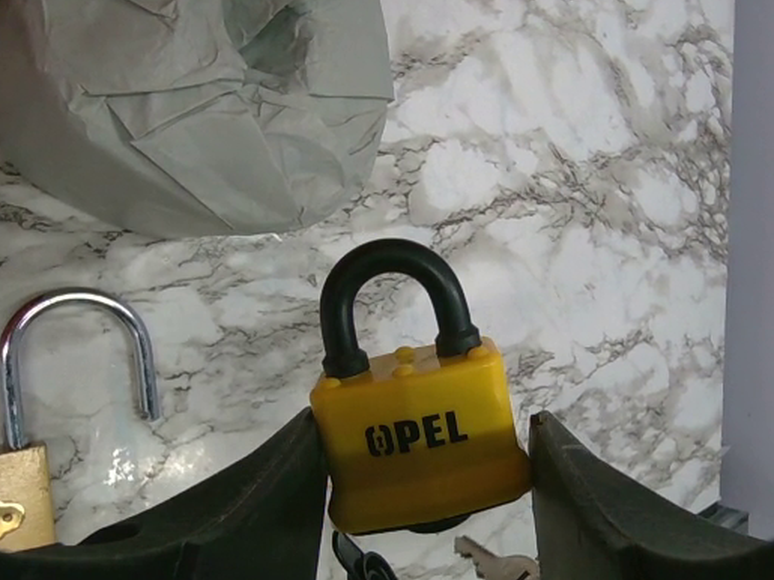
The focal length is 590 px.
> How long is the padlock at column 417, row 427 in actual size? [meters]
0.06 meters
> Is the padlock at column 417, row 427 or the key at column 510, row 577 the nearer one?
the padlock
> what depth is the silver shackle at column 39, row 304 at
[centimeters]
22 centimeters
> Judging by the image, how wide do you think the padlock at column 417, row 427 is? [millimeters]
42 millimeters
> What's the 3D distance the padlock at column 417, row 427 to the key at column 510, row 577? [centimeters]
9 centimeters
